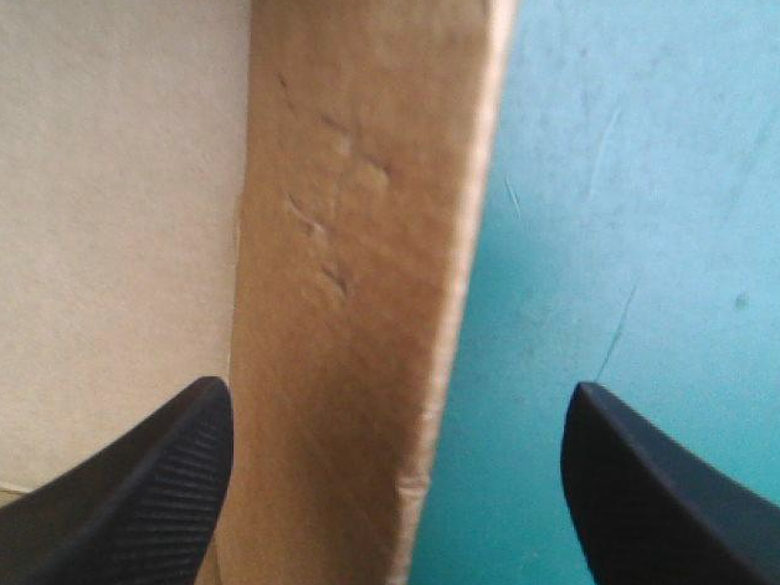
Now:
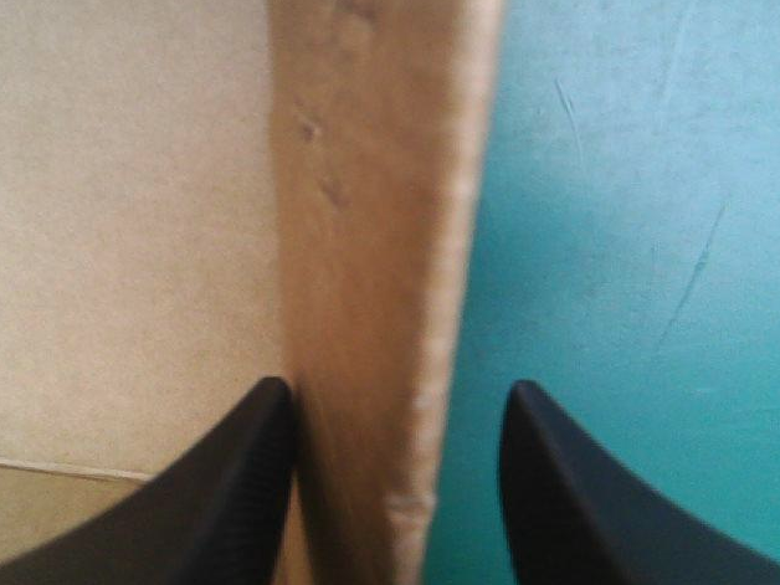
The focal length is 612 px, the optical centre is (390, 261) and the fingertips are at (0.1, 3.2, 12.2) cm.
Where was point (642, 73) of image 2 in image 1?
[572, 178]
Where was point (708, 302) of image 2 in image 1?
[623, 366]
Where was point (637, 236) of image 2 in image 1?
[568, 309]
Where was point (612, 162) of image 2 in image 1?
[549, 246]
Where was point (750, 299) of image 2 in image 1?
[657, 366]
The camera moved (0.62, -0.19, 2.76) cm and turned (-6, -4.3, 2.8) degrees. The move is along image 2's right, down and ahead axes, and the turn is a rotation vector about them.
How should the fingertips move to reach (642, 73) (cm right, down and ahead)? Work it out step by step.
Match in image 1: (572, 178)
Lens distortion: small, but the shift is too small to rely on once the turn is undone
Estimated depth ≈ 14.0 cm
Right of the camera = (x − centre x) × depth / focal length = (642 − 390) × 14.0 / 612 = 5.8 cm
Down from the camera = (y − centre y) × depth / focal length = (73 − 261) × 14.0 / 612 = -4.3 cm
From the fingertips = (right, down, depth) − fingertips = (5.8, -4.3, 14.0) − (0.1, 3.2, 12.2) = (5.7, -7.5, 1.8) cm
If I closed now, would that point be between the fingertips? no
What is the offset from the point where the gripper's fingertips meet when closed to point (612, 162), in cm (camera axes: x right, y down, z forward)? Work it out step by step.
Match in image 1: (549, 246)
Lens distortion: small, but the shift is too small to rely on once the turn is undone
Estimated depth ≈ 14.7 cm
Right of the camera = (x − centre x) × depth / focal length = (612 − 390) × 14.7 / 612 = 5.3 cm
Down from the camera = (y − centre y) × depth / focal length = (162 − 261) × 14.7 / 612 = -2.4 cm
From the fingertips = (right, down, depth) − fingertips = (5.3, -2.4, 14.7) − (0.1, 3.2, 12.2) = (5.2, -5.6, 2.5) cm
If I closed now, would that point be between the fingertips? no
